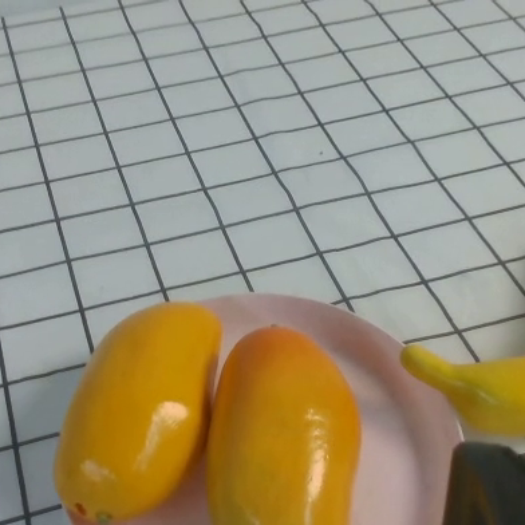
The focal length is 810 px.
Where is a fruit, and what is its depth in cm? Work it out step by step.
Location: (283, 438)
Opposite edges: (207, 455), (353, 473)
Size in the image = sqrt((353 - 207)^2 + (473 - 455)^2) = 147 px
Actual size: about 6.0 cm
Depth = focal length * actual size / size in the image = 810 * 6.0 / 147 = 33.1 cm
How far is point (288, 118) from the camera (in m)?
0.557
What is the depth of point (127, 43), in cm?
63.0
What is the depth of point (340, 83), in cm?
57.9
